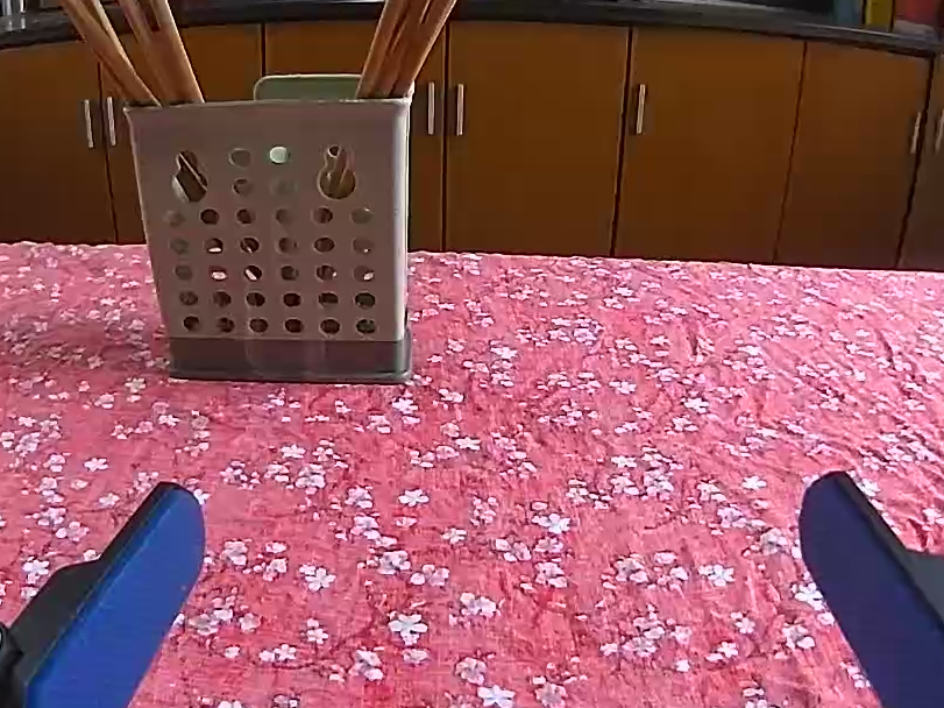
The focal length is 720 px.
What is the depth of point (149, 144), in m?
0.295
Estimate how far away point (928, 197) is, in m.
1.646
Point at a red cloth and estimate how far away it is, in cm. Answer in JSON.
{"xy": [508, 664], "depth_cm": 20.8}
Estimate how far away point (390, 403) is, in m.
0.344
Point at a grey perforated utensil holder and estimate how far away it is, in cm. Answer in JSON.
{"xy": [282, 275], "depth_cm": 33.3}
